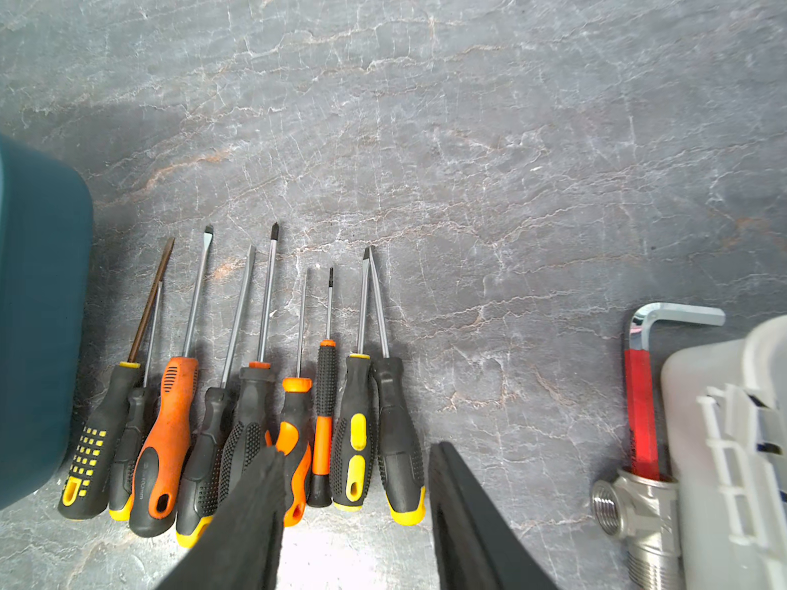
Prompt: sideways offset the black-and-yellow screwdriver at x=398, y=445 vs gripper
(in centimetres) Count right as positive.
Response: +2.1

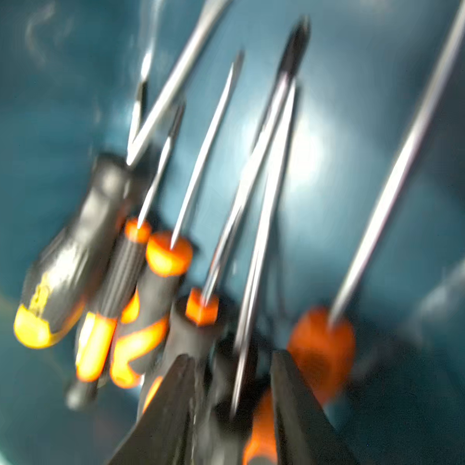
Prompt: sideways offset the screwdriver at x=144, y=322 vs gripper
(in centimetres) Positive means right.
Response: -4.4

